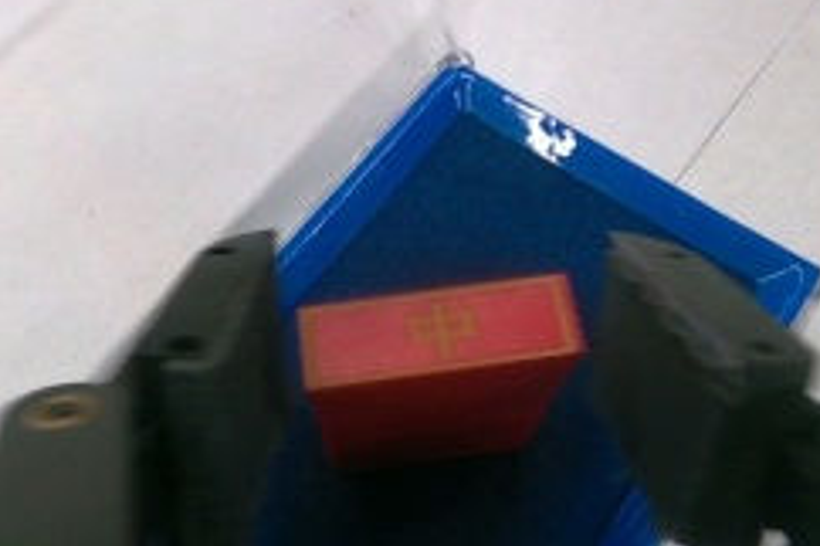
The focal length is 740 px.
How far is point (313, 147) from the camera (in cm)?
16.3
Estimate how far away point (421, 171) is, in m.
0.144
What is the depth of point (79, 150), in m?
0.163
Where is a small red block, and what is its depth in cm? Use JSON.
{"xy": [442, 367], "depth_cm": 8.4}
